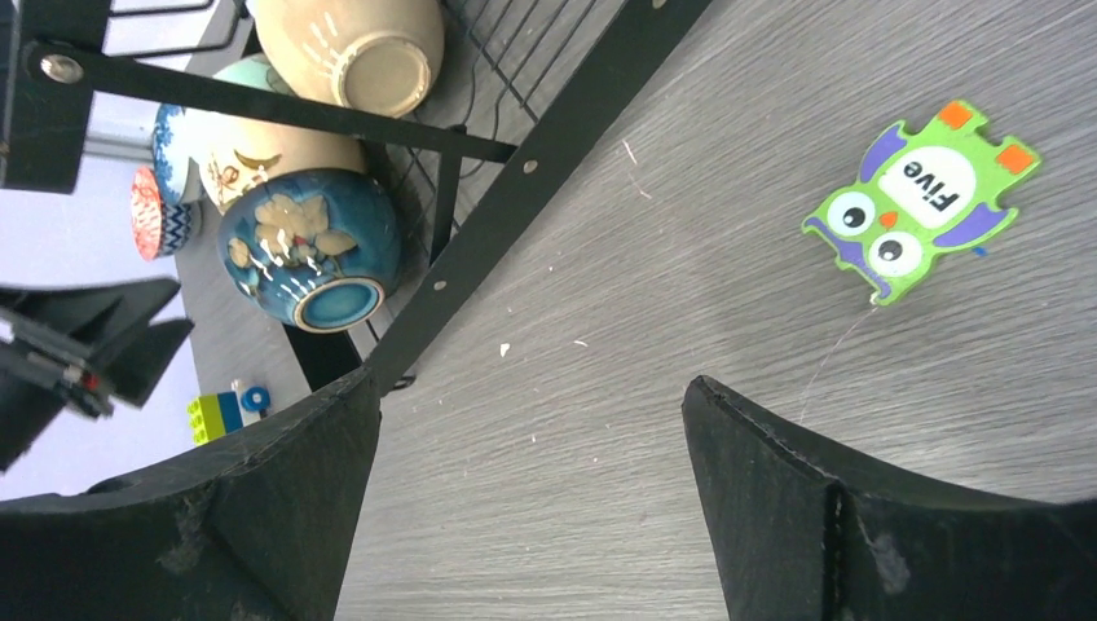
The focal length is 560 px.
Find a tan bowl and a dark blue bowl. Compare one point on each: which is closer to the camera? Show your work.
Tan bowl: pixel (356, 51), depth ≈ 31.1 cm
Dark blue bowl: pixel (307, 236), depth ≈ 34.3 cm
Compare the depths: 31.1 < 34.3
Answer: tan bowl
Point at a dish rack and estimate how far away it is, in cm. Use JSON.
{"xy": [497, 115], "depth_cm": 36.1}
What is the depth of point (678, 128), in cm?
28.8
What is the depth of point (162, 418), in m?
0.80
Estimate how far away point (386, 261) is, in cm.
38.0
